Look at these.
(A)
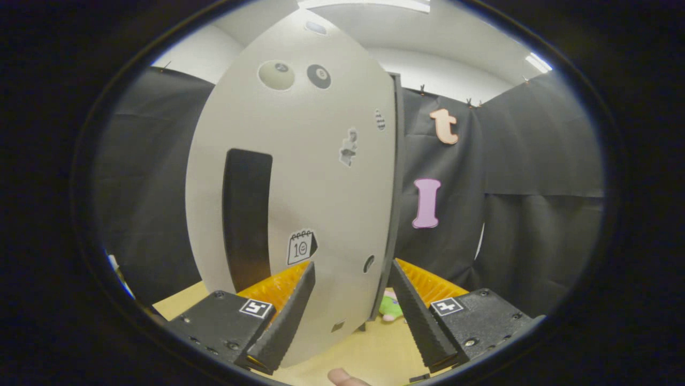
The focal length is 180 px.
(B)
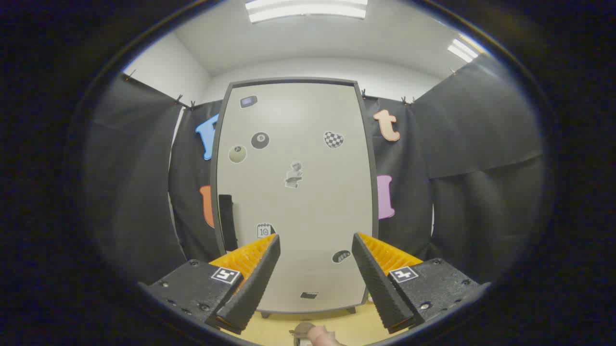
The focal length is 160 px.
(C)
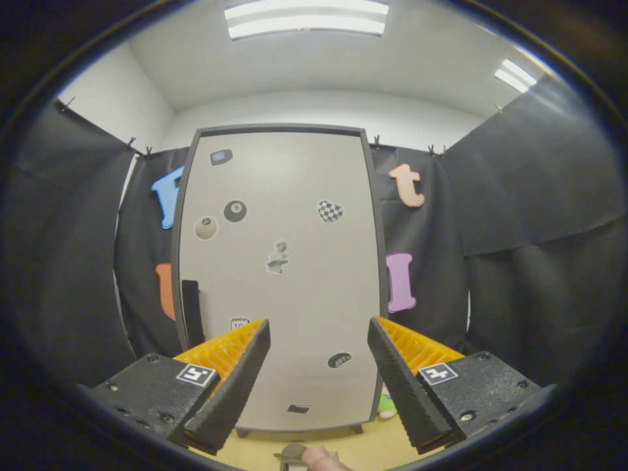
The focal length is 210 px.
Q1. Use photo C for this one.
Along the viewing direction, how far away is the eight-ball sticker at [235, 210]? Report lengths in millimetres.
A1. Roughly 367 mm.

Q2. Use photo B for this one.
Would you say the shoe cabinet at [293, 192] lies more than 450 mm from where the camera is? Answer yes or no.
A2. no

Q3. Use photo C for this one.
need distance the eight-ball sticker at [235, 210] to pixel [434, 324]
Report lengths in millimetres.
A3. Looks like 1111 mm.

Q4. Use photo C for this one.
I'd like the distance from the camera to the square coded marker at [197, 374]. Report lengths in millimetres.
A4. About 58 mm from the camera.

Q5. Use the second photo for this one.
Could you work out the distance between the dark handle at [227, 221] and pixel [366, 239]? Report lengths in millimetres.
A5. About 304 mm.

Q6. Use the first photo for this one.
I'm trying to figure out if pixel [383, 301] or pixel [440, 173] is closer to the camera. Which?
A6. It looks like pixel [383, 301] is nearer.

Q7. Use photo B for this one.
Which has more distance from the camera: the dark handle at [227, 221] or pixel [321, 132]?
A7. pixel [321, 132]

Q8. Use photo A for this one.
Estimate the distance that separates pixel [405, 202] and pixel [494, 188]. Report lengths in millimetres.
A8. Looks like 615 mm.

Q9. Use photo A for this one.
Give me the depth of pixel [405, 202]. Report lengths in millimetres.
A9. The camera is 945 mm from pixel [405, 202].

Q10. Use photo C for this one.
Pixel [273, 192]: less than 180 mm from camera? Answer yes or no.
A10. no

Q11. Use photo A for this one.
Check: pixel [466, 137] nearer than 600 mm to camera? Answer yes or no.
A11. no

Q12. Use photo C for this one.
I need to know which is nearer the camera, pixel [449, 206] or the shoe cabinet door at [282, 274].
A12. The shoe cabinet door at [282, 274] is nearer.

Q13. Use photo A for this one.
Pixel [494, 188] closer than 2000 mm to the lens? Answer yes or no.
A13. yes

